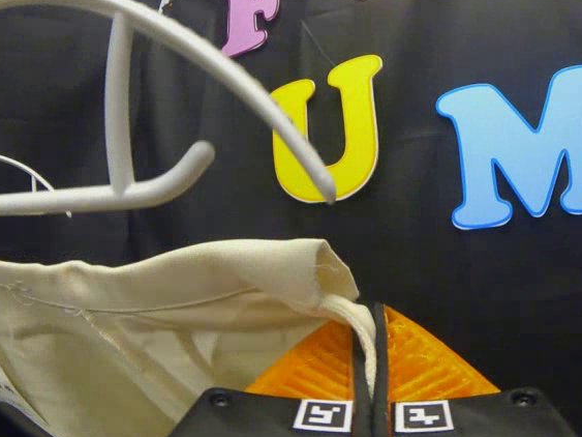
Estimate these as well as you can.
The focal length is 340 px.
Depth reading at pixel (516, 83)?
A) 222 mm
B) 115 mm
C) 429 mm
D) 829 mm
C
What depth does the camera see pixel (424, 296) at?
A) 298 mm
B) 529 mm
B
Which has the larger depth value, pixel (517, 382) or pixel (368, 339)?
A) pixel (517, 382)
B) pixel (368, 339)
A
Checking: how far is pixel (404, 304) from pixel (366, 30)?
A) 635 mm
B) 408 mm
A
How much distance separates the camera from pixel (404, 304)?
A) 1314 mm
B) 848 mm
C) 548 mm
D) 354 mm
C
